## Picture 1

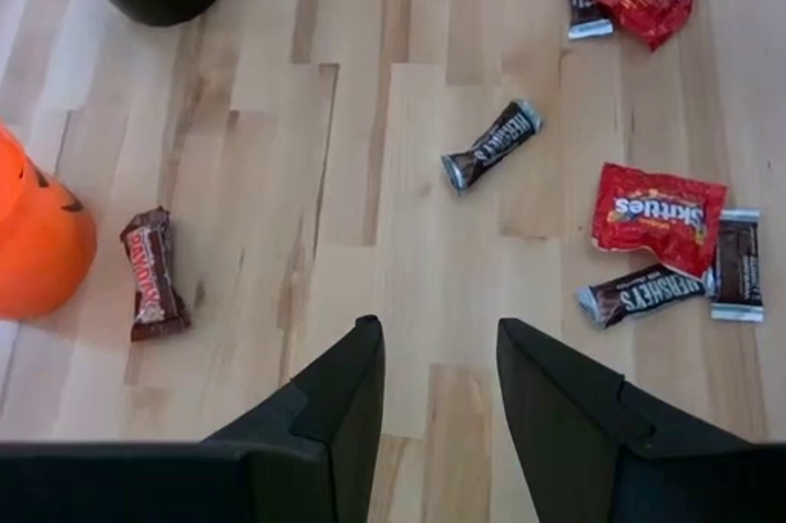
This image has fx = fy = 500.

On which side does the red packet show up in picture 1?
Right.
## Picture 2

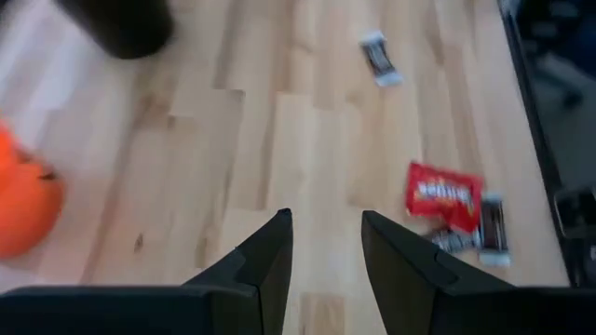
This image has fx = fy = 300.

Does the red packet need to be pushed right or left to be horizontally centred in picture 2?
Left.
